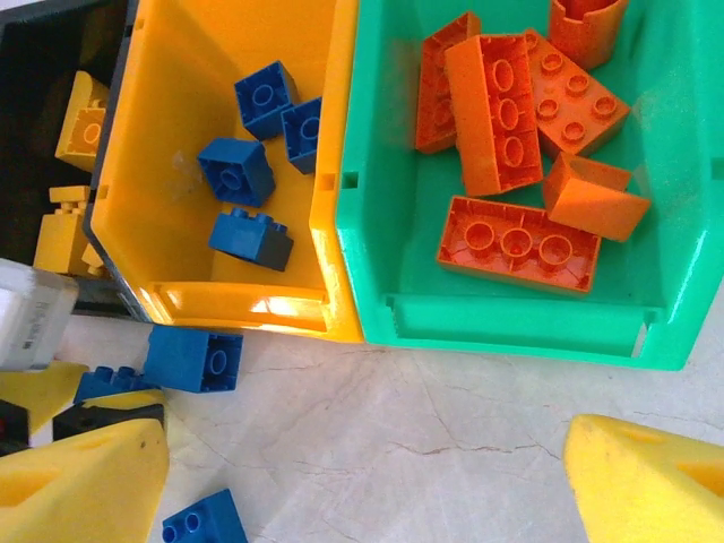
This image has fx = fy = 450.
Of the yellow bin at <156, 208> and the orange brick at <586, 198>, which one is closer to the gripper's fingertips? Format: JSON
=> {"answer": "orange brick"}
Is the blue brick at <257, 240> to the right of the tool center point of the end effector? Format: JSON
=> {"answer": false}
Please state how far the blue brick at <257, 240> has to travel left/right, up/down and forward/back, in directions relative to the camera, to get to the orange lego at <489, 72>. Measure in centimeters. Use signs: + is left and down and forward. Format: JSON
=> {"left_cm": -10.8, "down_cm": -7.1, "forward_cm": -3.1}
